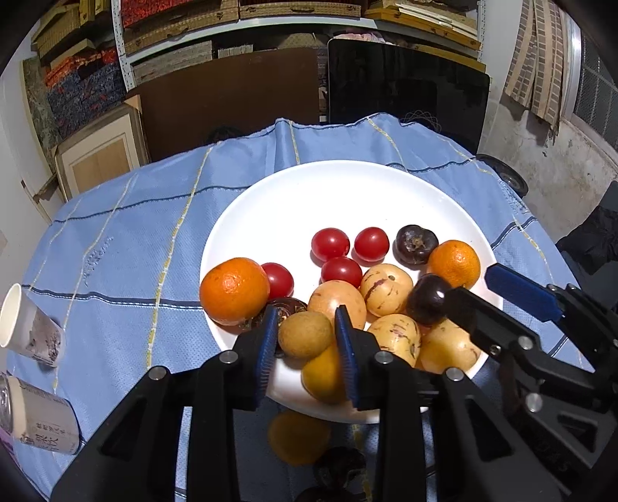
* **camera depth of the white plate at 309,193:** 25cm
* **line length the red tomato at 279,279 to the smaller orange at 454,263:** 13cm
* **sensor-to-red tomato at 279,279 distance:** 17cm
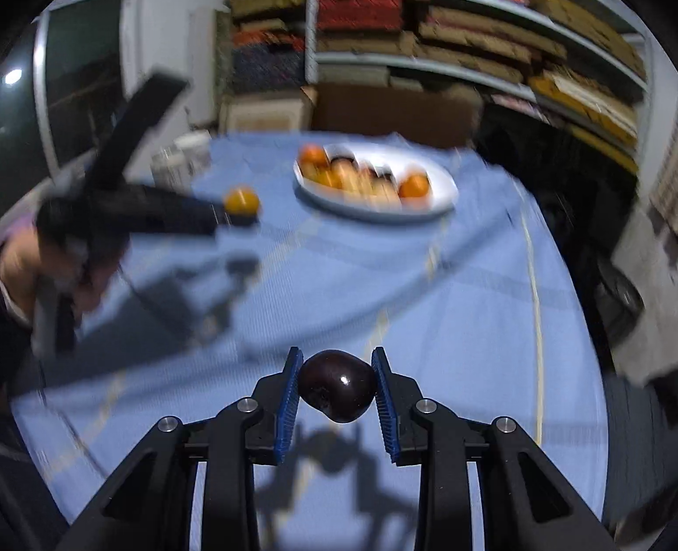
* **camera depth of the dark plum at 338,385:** 9cm
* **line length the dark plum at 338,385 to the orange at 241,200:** 18cm
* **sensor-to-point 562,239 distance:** 104cm
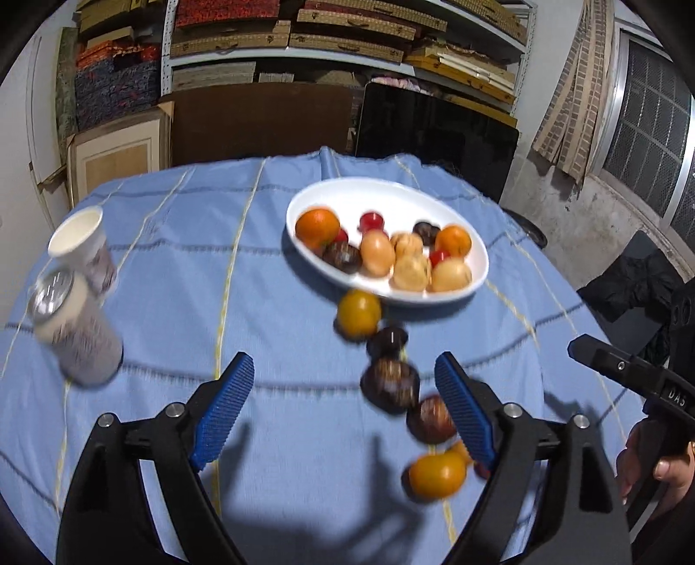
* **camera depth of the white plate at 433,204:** 39cm
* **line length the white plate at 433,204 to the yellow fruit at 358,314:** 27cm
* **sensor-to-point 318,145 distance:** 113cm
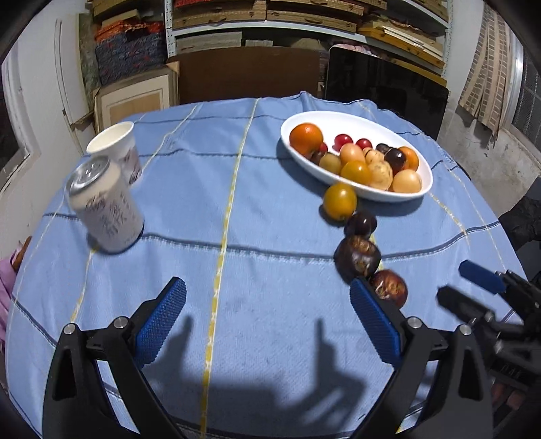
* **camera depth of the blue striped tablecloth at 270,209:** 23cm
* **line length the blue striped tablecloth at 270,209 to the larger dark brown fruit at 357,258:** 11cm
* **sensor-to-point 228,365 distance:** 13cm
